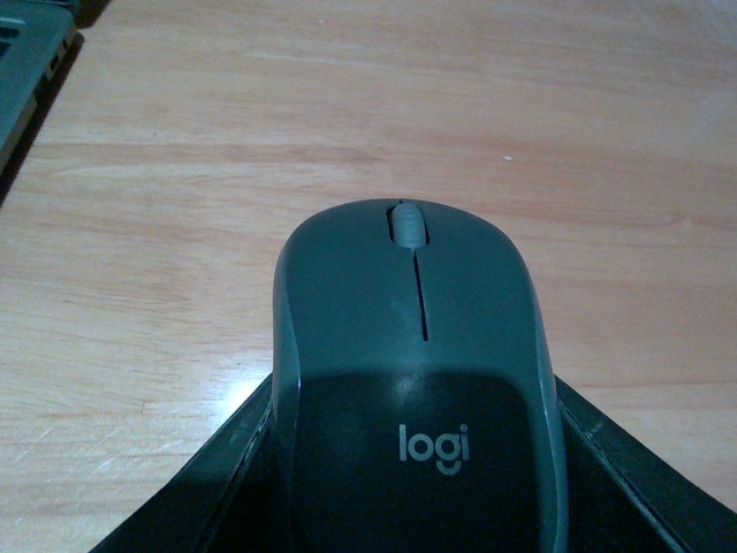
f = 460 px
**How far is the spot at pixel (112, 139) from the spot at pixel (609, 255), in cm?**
Estimated: 19 cm.

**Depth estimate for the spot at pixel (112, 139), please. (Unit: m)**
The depth is 0.17 m.

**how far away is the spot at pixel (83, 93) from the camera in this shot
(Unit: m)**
The depth is 0.18 m.

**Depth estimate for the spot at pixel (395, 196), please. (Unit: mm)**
I'd say 169 mm.

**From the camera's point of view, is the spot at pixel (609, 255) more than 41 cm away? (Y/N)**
N

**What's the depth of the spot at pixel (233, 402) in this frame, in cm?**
Estimated at 12 cm.

